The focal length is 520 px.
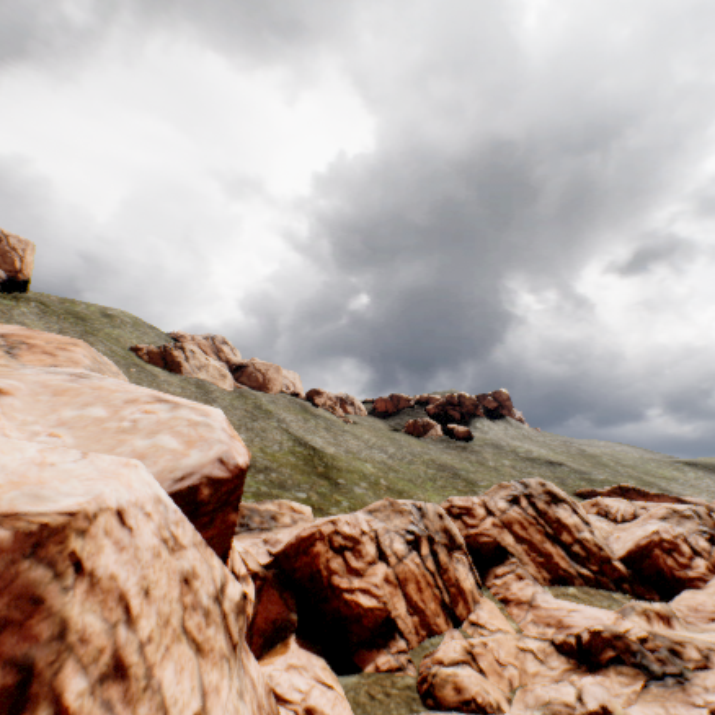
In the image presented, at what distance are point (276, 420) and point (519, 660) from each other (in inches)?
2112

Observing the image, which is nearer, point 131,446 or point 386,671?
point 131,446

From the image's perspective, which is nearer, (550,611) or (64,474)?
(64,474)

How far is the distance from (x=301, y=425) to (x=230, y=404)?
11.1 metres

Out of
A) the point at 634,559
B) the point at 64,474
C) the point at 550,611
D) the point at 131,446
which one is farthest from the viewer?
the point at 634,559

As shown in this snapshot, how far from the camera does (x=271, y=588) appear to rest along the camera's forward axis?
31.3m

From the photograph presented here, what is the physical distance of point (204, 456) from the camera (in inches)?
586

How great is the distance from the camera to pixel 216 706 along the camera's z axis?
9144mm

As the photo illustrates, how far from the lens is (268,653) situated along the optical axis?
28.5 meters

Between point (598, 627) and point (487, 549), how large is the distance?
12.9 meters

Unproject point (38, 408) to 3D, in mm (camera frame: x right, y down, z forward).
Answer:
(-8851, 1418, 15703)

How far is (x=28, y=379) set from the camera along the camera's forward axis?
17324 millimetres

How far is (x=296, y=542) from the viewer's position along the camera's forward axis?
3282 cm

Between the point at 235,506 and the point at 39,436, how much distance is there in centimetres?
531

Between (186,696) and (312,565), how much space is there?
2469 cm

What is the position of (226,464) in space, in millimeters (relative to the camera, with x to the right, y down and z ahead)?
(-3566, 2966, 15171)

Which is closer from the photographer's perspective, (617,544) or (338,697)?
(338,697)

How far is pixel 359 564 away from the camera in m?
33.3

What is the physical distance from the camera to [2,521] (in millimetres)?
7627

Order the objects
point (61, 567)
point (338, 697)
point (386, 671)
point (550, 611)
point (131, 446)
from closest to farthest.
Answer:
1. point (61, 567)
2. point (131, 446)
3. point (338, 697)
4. point (386, 671)
5. point (550, 611)

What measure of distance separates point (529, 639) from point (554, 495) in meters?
19.9

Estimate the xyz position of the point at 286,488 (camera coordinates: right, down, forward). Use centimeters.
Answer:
(-704, 1362, 5614)

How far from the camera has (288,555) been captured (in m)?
32.9
